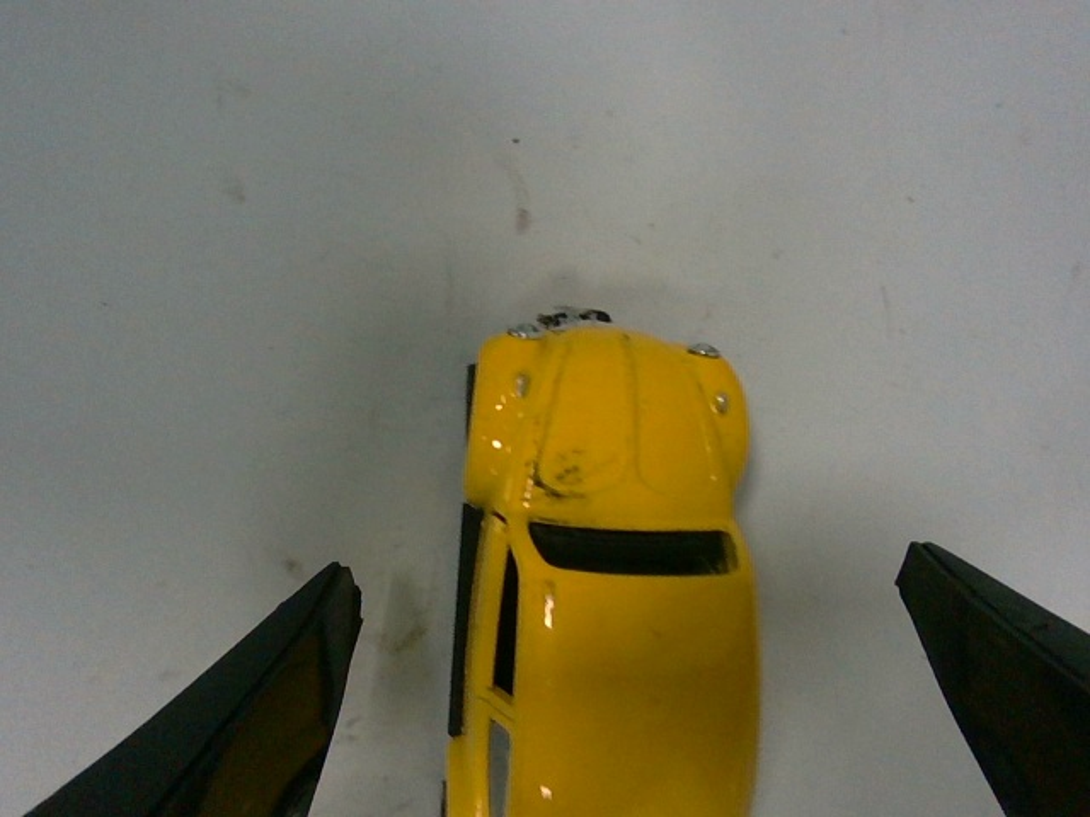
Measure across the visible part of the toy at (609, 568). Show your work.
Physical size ≈ 4.7 cm
Endpoints: (462, 559), (752, 577)
Size in pixels = √((752 - 462)² + (577 - 559)²) = 291 px
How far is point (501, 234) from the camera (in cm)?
14.4
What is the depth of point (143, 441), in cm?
12.1
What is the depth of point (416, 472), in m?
0.131
